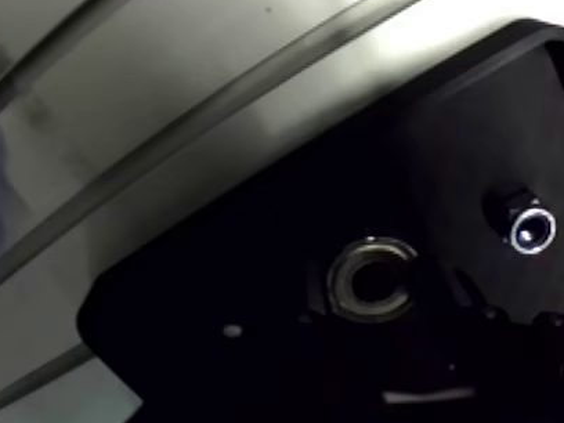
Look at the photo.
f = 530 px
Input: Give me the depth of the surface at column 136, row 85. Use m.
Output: The surface at column 136, row 85 is at a depth of 0.162 m.
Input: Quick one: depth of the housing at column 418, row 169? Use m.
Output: The housing at column 418, row 169 appears at a camera distance of 0.170 m.
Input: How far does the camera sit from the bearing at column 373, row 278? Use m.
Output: The camera is separated from the bearing at column 373, row 278 by 0.183 m.
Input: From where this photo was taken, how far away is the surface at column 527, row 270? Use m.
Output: The distance between the lens and the surface at column 527, row 270 is 0.186 m.
